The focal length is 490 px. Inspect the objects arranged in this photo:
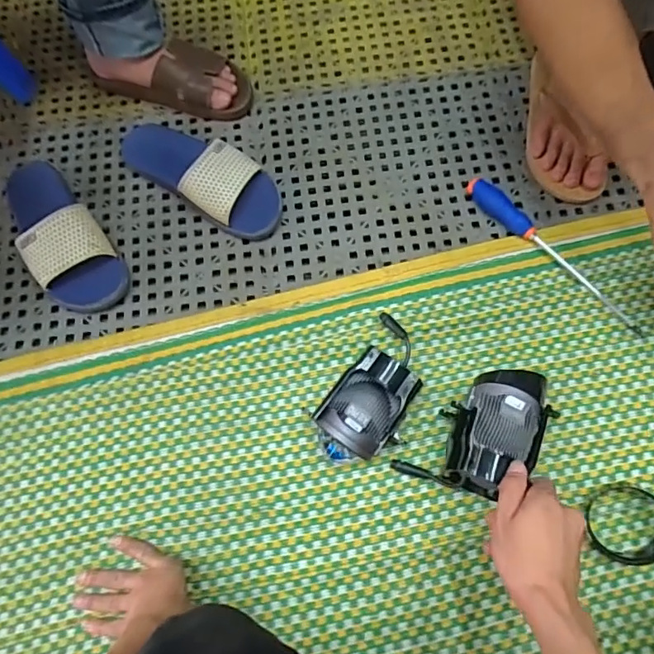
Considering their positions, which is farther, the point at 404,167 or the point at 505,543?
the point at 404,167

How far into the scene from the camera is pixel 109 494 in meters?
0.583

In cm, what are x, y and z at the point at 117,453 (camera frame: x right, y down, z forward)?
(-25.7, 15.5, 60.0)

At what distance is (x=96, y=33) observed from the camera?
676 millimetres

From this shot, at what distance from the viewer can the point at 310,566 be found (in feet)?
1.815

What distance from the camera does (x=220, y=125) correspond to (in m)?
0.761

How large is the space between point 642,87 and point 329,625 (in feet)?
2.119

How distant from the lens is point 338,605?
538mm

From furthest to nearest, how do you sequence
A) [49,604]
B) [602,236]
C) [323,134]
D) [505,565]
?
1. [323,134]
2. [602,236]
3. [49,604]
4. [505,565]

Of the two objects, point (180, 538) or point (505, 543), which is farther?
point (180, 538)

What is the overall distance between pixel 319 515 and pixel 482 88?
2.223 feet

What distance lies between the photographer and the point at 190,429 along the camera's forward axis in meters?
0.605

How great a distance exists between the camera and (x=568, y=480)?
0.571m

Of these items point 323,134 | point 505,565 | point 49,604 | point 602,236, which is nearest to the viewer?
point 505,565

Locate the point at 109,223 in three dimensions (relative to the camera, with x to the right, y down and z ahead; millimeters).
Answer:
(-316, -150, 710)

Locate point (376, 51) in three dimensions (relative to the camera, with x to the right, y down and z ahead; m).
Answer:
(0.081, -0.447, 0.794)

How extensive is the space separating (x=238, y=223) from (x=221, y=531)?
1.324 feet

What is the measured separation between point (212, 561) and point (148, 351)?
10.67 inches

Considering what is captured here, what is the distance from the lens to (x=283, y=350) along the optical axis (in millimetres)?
626

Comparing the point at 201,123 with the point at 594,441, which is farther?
the point at 201,123

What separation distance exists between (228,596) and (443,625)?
23.7 centimetres

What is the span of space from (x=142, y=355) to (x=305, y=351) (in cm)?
21.4

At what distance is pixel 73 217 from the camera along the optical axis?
2.101 feet
